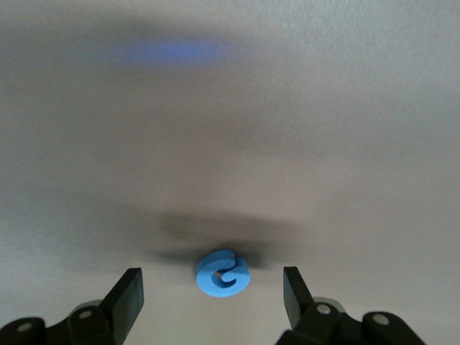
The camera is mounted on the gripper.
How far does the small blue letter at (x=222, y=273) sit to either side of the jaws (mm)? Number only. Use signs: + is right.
+5
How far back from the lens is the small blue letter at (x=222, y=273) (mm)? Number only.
167
